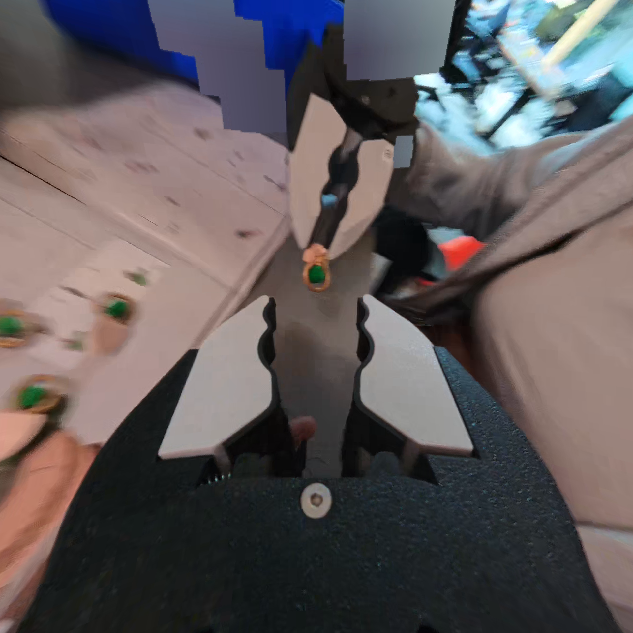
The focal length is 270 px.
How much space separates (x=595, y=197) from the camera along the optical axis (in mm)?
227

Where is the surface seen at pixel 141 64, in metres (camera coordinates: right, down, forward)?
(-0.171, -0.246, 0.259)

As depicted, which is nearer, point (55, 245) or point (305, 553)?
point (305, 553)

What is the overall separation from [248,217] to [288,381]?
0.143 metres

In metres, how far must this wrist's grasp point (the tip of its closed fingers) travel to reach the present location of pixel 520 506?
0.110

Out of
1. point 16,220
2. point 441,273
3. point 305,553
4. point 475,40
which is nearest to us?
point 305,553

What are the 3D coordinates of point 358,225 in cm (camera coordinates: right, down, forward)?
(2.7, -5.8, 17.0)

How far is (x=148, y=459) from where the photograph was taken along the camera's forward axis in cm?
6.1

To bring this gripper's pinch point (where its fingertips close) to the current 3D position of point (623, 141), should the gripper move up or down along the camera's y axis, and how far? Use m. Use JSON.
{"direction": "up", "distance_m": 0.131}

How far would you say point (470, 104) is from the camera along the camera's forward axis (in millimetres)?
3434

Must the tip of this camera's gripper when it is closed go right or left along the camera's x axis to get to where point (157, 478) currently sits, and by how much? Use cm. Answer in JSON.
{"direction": "left", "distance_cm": 3.4}

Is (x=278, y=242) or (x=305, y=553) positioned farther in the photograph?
(x=278, y=242)

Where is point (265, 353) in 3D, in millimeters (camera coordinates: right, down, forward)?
(-19, 14, 97)

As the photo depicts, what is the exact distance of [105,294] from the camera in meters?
0.152

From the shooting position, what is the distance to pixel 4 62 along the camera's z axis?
0.195m

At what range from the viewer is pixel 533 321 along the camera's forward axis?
213mm

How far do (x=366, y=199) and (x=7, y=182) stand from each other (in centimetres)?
21.6

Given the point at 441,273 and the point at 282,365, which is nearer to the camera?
the point at 282,365

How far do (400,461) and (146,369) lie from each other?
0.139 m

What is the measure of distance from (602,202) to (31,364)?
40.8cm

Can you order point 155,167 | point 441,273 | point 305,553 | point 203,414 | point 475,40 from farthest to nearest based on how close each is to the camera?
point 475,40
point 441,273
point 155,167
point 203,414
point 305,553

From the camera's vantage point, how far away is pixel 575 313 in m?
0.196

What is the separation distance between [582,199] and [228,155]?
322 millimetres

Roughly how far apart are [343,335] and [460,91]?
4.358 meters

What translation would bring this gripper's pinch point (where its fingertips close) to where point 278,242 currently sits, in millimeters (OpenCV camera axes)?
(-33, -55, 84)

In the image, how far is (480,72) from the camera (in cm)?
292.5

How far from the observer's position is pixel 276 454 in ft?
0.488
